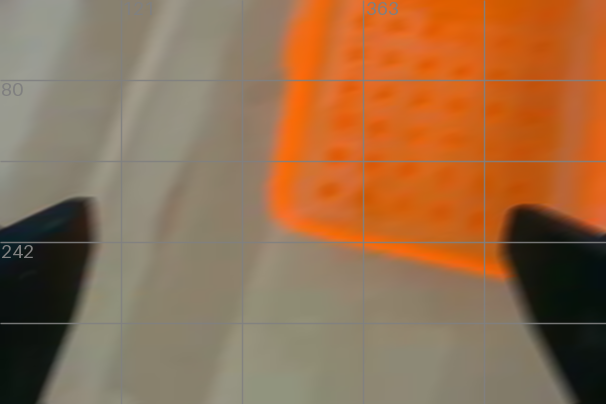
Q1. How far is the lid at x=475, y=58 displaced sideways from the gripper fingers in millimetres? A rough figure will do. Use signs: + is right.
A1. 96

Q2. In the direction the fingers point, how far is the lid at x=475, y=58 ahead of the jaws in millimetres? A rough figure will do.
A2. 169

